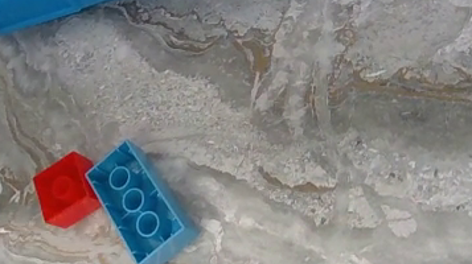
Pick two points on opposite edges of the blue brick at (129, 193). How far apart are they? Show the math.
Actual span ≈ 6.7 cm
Edges: (104, 158), (173, 255)
Span in pixels = √((173 - 104)² + (255 - 158)²) = 119 px
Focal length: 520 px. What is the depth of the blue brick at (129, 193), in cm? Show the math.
Distance from the camera = focal length × actual span / span in pixels = 520 × 6.7 / 119 = 29.3 cm
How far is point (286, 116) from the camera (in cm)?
27.8
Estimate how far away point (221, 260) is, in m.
0.264
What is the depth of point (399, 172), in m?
0.243
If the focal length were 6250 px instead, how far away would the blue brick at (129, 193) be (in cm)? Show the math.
Distance from the camera = focal length × actual span / span in pixels = 6250 × 6.7 / 119 = 351.9 cm
